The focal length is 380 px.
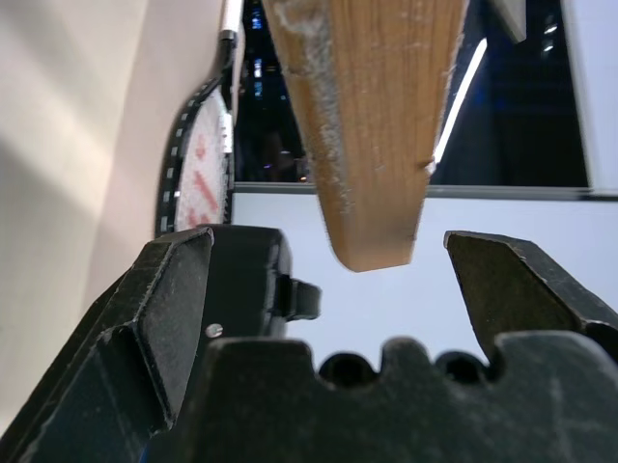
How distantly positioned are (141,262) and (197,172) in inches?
11.30

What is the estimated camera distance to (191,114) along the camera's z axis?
32.2 centimetres

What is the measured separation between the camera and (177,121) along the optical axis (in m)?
0.315

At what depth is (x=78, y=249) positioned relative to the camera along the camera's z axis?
7.10 inches

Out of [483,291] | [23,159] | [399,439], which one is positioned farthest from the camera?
[23,159]

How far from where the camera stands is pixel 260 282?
31.2cm

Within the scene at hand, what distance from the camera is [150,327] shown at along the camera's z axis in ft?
0.214

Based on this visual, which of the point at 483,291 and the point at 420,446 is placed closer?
the point at 420,446

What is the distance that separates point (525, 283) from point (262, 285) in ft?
0.829

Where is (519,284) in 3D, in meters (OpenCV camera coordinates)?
(0.043, 0.011, 0.075)

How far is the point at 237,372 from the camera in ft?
0.154

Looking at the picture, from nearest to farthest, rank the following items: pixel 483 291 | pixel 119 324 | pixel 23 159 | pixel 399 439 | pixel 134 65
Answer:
pixel 399 439 → pixel 119 324 → pixel 483 291 → pixel 23 159 → pixel 134 65

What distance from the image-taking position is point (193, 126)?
1.069 feet

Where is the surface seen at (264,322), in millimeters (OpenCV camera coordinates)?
(-31, 72, 298)

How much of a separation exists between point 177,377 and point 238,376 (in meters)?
0.037

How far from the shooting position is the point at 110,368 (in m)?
0.060

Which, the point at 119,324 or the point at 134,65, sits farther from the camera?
the point at 134,65

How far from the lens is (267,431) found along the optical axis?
0.129 ft

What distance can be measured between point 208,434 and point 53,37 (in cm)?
18.7

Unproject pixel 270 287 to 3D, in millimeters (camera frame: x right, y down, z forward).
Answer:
(-27, 47, 313)

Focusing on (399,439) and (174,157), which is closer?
(399,439)

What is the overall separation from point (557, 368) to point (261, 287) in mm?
274

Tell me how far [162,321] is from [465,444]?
54mm
